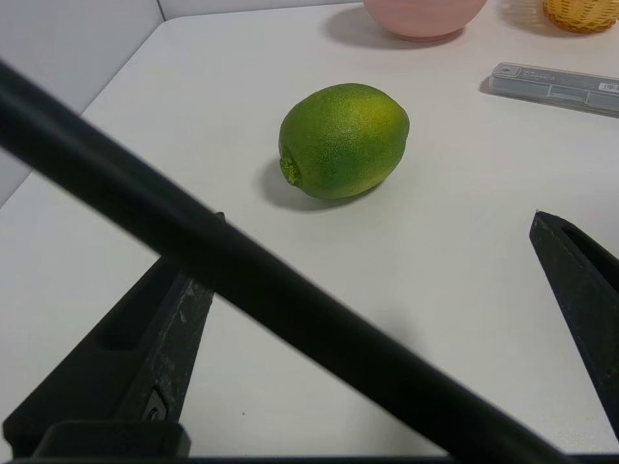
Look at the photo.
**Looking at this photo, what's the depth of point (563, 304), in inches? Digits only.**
4.0

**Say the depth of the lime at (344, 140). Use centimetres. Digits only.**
22.7

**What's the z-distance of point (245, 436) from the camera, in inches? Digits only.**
6.7

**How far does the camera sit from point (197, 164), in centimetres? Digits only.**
32.2

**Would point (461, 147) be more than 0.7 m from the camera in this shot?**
No.

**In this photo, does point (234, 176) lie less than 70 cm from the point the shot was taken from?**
Yes.

